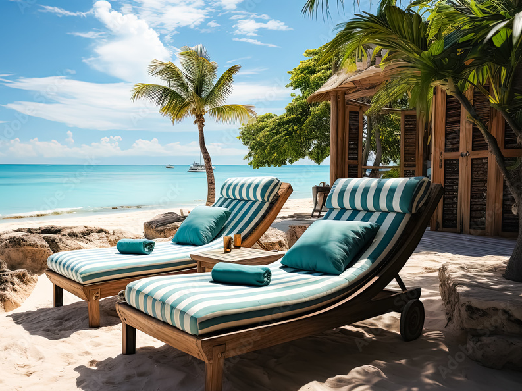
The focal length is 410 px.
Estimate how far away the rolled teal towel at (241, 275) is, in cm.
261.7
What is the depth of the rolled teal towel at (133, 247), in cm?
400.8
